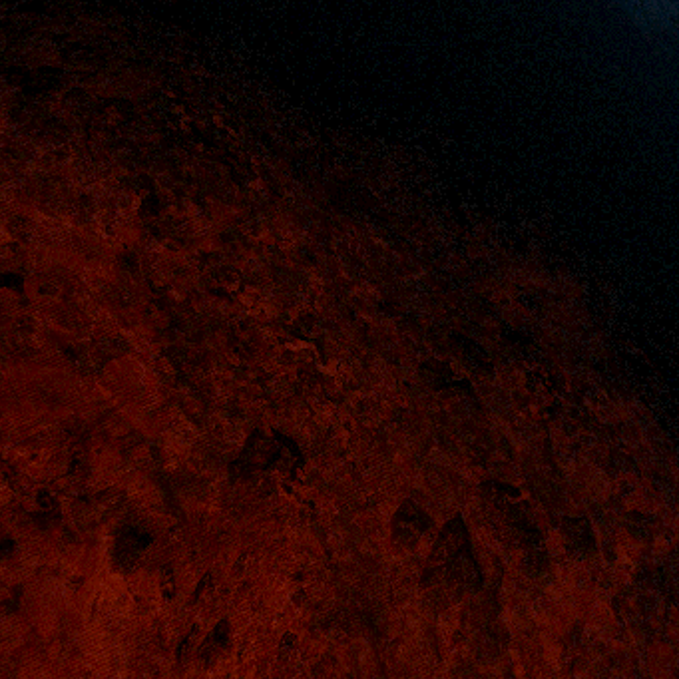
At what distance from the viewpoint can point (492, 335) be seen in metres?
2.61

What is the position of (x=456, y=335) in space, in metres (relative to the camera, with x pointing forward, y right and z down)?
(2.53, 0.46, -0.01)

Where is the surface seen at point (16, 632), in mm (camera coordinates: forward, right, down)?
(1409, -744, 677)

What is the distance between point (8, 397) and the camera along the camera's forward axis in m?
1.65

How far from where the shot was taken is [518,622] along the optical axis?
2.07 m

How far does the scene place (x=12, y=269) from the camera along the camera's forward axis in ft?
5.79

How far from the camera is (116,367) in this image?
180cm

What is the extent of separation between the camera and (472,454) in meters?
2.27

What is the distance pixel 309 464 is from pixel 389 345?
63cm

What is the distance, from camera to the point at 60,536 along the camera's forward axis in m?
1.56

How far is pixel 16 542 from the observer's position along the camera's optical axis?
1506 millimetres

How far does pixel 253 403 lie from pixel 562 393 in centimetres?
132

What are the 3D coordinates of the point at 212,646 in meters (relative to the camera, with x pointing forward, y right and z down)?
(1.61, -0.33, 0.81)

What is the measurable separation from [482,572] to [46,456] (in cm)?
139

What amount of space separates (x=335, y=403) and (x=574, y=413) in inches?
41.2

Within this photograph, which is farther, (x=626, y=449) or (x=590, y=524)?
(x=626, y=449)

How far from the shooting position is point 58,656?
4.67ft

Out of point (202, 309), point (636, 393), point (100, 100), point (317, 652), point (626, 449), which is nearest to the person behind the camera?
point (317, 652)

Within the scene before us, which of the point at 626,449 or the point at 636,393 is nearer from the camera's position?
the point at 626,449

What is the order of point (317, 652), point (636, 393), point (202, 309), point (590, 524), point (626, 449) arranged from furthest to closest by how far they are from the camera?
point (636, 393) > point (626, 449) > point (590, 524) > point (202, 309) > point (317, 652)

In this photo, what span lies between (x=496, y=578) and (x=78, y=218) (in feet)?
5.78

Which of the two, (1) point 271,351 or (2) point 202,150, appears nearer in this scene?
(1) point 271,351

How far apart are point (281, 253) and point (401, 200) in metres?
0.84
